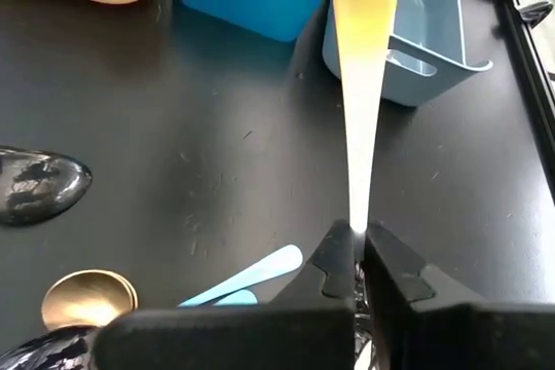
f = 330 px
the light blue utensil seen at [282, 262] depth value - 0.236 m.
the matte gold bowl seen at [90, 297] depth value - 0.177 m.
the matte gold bowl seen at [90, 297] est. width - 0.028 m.
Euclidean distance the light blue utensil seen at [282, 262] to the matte gold bowl seen at [90, 297] - 0.112 m.
